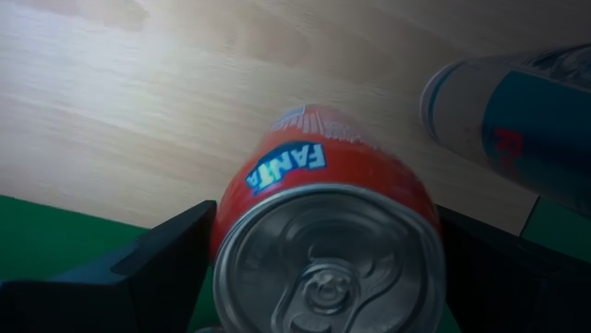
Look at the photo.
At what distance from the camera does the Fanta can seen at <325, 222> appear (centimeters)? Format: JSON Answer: {"result_cm": 7.0}
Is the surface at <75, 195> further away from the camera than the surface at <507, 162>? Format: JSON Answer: {"result": true}
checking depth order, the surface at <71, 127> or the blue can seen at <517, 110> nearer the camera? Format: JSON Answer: {"result": "blue can seen at <517, 110>"}
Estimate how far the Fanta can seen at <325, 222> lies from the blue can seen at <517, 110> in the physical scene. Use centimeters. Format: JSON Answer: {"result_cm": 7.7}
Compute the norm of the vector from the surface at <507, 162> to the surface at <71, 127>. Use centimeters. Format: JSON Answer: {"result_cm": 23.6}
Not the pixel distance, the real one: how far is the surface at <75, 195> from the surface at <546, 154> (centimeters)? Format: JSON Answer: {"result_cm": 25.2}
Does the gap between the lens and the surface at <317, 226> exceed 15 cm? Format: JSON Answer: {"result": false}
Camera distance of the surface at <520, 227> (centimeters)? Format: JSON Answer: {"result_cm": 19.5}
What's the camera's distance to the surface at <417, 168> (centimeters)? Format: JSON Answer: {"result_cm": 18.8}
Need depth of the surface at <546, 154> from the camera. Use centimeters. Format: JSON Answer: {"result_cm": 8.6}
